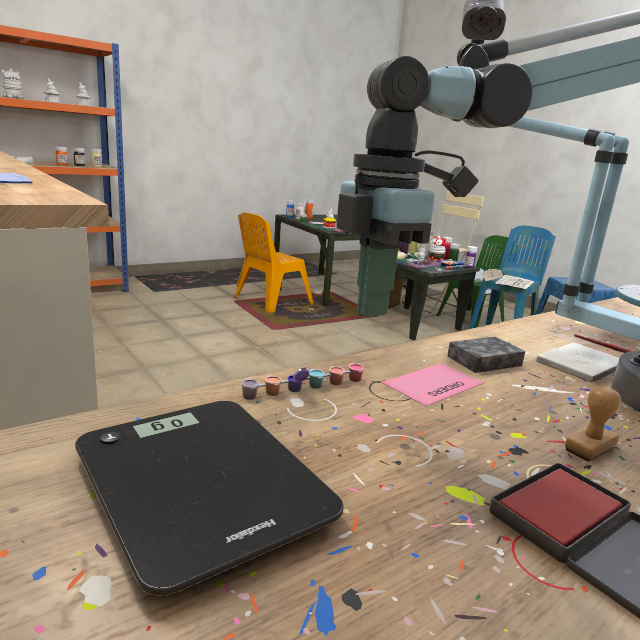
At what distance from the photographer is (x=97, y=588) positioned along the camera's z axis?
0.354m

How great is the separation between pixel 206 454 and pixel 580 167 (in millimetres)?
3702

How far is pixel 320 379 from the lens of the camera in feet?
2.175

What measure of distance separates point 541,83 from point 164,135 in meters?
3.586

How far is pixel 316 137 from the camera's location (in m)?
4.414

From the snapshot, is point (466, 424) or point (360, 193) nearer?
point (360, 193)

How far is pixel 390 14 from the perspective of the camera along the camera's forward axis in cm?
446.9

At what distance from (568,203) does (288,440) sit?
3.613 metres

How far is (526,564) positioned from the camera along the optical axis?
40.6 cm

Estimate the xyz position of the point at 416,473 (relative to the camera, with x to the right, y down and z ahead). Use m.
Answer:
(0.095, 0.151, 0.509)

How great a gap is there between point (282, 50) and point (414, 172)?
13.206ft

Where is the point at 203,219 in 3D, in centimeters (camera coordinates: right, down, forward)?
(-91.0, -78.5, 404.6)

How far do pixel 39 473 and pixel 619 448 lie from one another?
0.602m

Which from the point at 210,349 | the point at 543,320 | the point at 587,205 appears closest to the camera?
the point at 587,205

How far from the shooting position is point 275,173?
14.077 ft

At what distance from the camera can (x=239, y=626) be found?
0.335 meters

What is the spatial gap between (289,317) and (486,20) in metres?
2.526

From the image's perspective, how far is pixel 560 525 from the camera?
43.2cm

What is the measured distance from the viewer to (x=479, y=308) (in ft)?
9.991

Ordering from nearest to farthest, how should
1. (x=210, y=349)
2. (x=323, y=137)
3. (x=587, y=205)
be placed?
(x=587, y=205) < (x=210, y=349) < (x=323, y=137)

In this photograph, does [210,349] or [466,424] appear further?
[210,349]

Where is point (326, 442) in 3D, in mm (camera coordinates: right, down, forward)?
(7, 130, 549)

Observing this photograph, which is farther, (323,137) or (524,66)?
(323,137)
